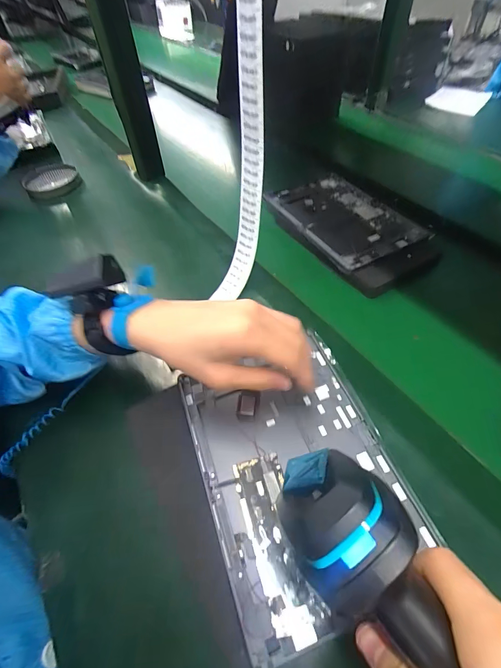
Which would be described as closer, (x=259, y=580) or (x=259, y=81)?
(x=259, y=580)

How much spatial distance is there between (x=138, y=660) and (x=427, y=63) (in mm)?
1433

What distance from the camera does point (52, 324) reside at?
0.316m

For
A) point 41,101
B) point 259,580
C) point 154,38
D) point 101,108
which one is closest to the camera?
point 259,580

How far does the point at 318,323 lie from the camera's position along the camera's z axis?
43.3 cm

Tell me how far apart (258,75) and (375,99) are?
0.795m

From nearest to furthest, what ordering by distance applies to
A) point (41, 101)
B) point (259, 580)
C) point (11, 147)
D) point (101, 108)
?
1. point (259, 580)
2. point (11, 147)
3. point (41, 101)
4. point (101, 108)

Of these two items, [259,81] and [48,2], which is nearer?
[259,81]

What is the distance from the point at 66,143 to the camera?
2.889 feet

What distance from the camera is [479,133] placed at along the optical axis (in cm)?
97.9

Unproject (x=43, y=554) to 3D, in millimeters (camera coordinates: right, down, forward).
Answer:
(-187, 200, 293)

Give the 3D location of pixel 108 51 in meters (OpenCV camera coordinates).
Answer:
(-0.252, -0.500, 0.576)

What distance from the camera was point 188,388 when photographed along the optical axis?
1.192 feet

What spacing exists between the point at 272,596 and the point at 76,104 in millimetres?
1341

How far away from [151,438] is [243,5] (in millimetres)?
417

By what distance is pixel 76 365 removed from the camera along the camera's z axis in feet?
1.127

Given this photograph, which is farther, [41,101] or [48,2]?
[48,2]

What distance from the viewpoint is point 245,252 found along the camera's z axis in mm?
461

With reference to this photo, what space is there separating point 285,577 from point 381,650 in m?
0.103

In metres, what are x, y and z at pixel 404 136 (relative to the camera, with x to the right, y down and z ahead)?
(0.395, -0.505, 0.826)

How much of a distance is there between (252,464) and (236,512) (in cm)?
4.3

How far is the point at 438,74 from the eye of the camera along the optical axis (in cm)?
103.7

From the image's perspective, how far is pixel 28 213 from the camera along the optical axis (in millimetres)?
690
